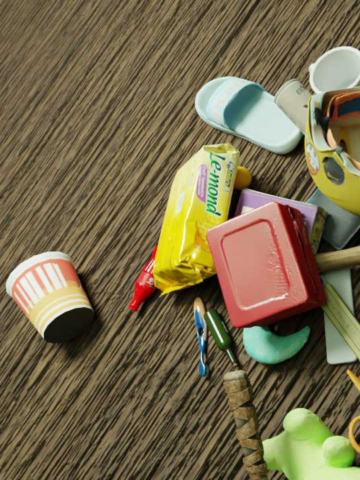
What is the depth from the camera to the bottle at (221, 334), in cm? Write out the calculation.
Edge pixels: (208, 310), (236, 367)
Physical span across the line of sight ~ 10.0 cm
Apparent span = sqrt((236 - 208)**2 + (367 - 310)**2) = 64 px
Focal length ~ 610 px
Distance from the camera = focal length * physical span / apparent span = 610 * 10.0 / 64 = 95.3 cm
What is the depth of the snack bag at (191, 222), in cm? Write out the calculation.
Edge pixels: (212, 144), (179, 289)
Physical span across the line of sight ~ 24.2 cm
Apparent span = sqrt((212 - 179)**2 + (289 - 144)**2) = 149 px
Distance from the camera = focal length * physical span / apparent span = 610 * 24.2 / 149 = 99.1 cm
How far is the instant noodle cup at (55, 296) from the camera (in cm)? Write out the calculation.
Edge pixels: (28, 258), (75, 337)
Physical span across the line of sight ~ 16.3 cm
Apparent span = sqrt((75 - 28)**2 + (337 - 258)**2) = 92 px
Distance from the camera = focal length * physical span / apparent span = 610 * 16.3 / 92 = 108.1 cm
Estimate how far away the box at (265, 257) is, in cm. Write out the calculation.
Edge pixels: (249, 211), (281, 319)
Physical span across the line of sight ~ 16.1 cm
Apparent span = sqrt((281 - 249)**2 + (319 - 211)**2) = 113 px
Distance from the camera = focal length * physical span / apparent span = 610 * 16.1 / 113 = 86.9 cm
